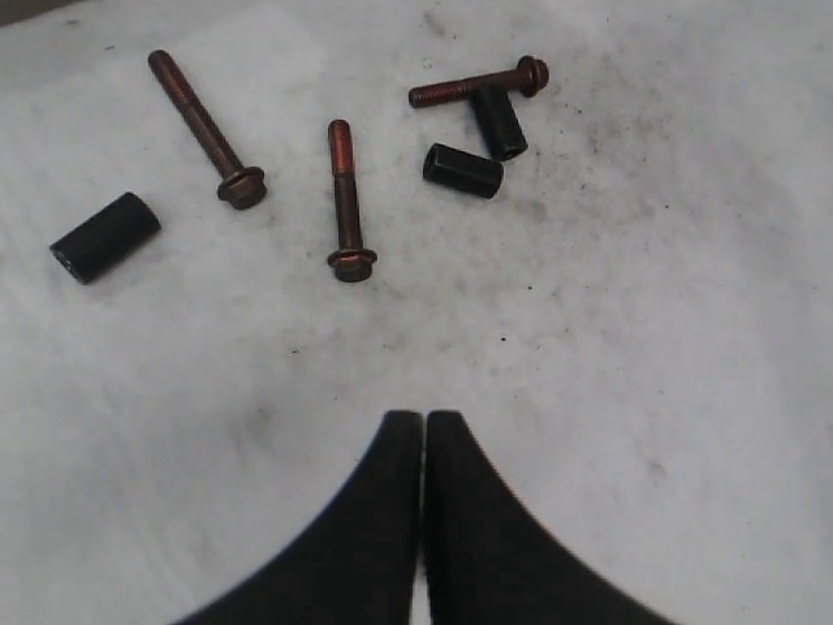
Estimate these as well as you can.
Actual length of the loose black sleeve @ column 106, row 235, please. (in mm) Roughly is fine.
35

